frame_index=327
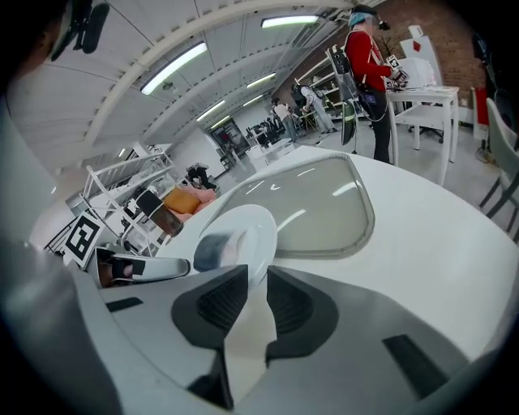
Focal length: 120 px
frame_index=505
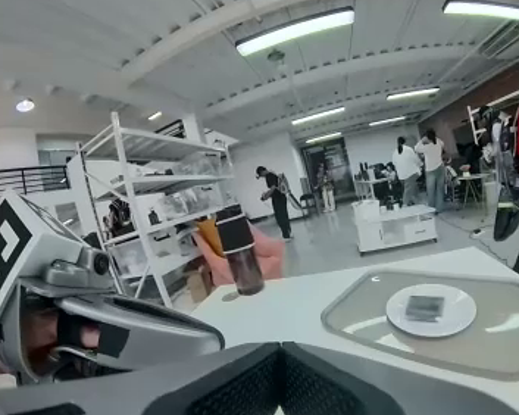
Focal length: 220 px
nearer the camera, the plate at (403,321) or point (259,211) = The plate at (403,321).
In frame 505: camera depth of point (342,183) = 496.9 centimeters.
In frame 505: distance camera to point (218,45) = 239.6 centimeters.
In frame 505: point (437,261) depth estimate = 45.4 centimeters.
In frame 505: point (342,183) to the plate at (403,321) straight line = 503.9 centimeters.
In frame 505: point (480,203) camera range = 298.1 centimeters.
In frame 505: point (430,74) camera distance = 366.7 centimeters.
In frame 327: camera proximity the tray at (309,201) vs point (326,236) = Point (326,236).
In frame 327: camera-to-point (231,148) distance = 453.1 centimeters.
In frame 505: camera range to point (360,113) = 496.0 centimeters.
